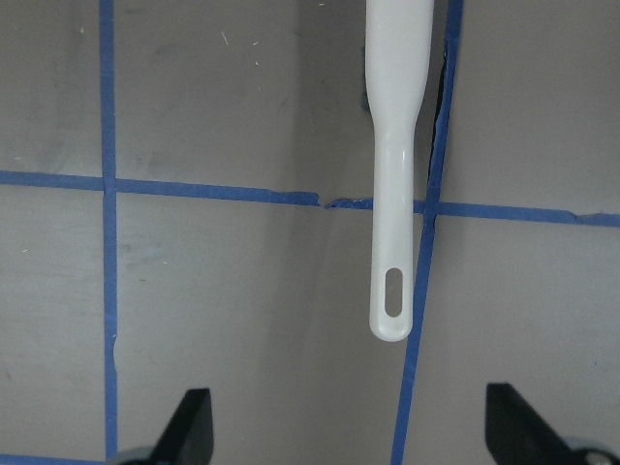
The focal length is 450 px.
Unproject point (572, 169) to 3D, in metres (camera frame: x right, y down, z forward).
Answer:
(0.191, -0.048, 0.328)

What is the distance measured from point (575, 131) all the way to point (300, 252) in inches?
8.57

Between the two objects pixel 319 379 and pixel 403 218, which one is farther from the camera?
pixel 319 379

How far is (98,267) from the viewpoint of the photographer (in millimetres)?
343

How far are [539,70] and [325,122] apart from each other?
0.502 feet

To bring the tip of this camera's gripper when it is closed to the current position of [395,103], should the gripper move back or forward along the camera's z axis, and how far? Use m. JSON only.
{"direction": "forward", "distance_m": 0.101}

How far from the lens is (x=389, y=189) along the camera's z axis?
10.20 inches

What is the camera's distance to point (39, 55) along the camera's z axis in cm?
31.0

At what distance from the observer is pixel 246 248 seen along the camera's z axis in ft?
1.116

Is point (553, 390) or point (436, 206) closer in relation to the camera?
point (436, 206)

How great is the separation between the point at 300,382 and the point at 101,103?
259 mm

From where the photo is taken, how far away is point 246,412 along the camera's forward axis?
1.214 feet

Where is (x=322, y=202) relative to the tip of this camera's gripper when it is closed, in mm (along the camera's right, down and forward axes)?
(-4, -81, 173)

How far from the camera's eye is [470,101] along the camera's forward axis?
0.318 m

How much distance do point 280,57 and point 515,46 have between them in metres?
0.163

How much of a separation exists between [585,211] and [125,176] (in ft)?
1.121

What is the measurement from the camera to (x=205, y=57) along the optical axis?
0.311 meters

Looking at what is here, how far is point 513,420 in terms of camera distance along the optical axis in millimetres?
124

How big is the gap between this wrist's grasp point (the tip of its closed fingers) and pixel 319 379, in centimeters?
21.2

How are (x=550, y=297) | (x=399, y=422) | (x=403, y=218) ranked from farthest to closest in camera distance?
(x=399, y=422)
(x=550, y=297)
(x=403, y=218)

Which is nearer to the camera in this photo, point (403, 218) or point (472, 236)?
point (403, 218)

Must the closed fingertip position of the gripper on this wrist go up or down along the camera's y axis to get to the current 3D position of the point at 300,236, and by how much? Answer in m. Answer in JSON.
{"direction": "up", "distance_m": 0.056}

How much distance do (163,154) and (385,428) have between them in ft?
0.922

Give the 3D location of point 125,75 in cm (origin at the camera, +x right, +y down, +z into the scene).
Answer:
(-13.0, -11.1, 31.3)

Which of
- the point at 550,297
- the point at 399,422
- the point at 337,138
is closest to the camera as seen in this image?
the point at 337,138

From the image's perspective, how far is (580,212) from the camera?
1.099ft

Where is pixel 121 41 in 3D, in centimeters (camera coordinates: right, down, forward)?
(-13.1, -13.3, 30.9)
